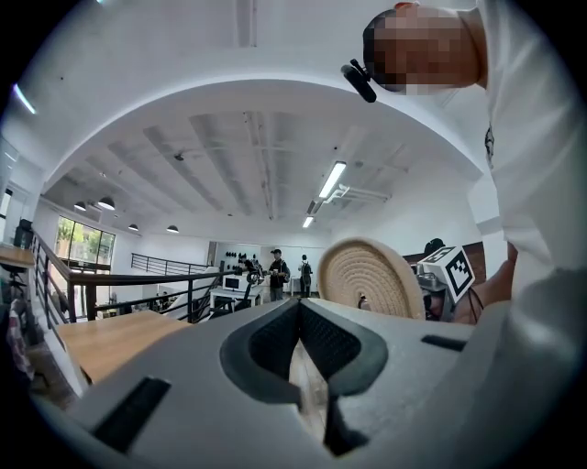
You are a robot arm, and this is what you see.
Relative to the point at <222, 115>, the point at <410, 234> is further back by 40 centimetres.
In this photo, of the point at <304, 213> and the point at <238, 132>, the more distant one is the point at <304, 213>.
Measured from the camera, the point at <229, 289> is 219 centimetres away.
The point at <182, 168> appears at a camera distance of 325 centimetres.
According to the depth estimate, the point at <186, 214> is 570 centimetres from the camera.
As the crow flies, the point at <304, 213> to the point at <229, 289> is 420 centimetres.
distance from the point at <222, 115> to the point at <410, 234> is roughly 417 centimetres
